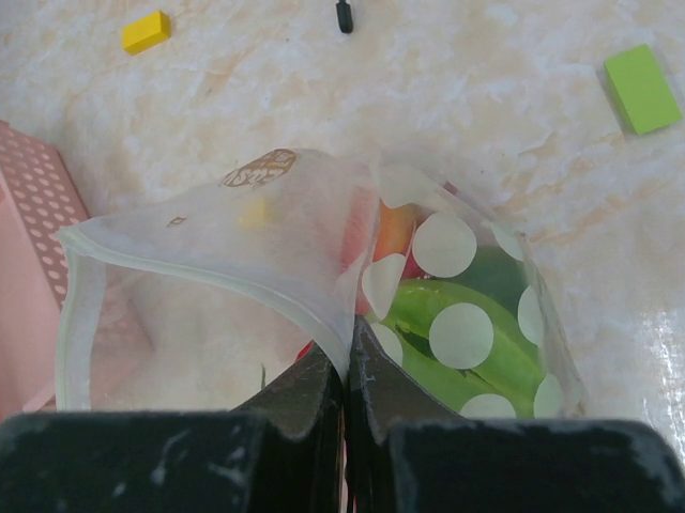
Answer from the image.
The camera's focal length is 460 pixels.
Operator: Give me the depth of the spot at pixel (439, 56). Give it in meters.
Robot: 0.344 m
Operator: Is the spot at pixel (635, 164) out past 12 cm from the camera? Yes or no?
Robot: yes
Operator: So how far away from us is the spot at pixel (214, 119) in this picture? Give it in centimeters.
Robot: 42.1 cm
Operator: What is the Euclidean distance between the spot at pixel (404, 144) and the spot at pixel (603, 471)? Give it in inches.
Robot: 13.0 in
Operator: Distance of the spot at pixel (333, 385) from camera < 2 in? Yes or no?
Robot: no
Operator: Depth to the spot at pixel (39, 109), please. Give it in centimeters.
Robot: 52.6 cm
